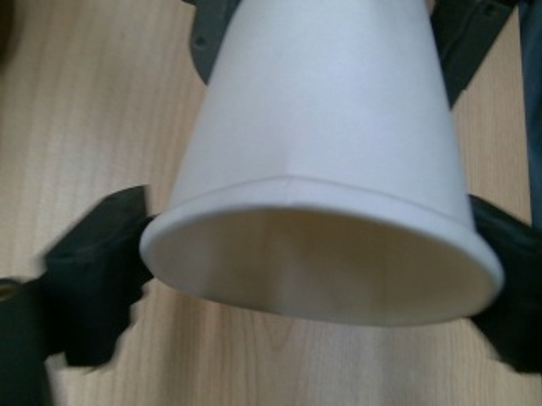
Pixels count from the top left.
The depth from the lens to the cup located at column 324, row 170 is 5.5cm.
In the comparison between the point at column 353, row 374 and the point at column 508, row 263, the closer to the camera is the point at column 508, row 263.
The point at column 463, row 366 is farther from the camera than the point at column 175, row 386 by 2.8cm.
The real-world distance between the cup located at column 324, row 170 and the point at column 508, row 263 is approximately 4.4cm.
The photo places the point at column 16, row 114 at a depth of 14.3cm.
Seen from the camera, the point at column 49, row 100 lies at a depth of 14.7cm.
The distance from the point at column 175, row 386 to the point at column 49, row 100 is 12.7cm.
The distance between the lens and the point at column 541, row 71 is 23.4cm.
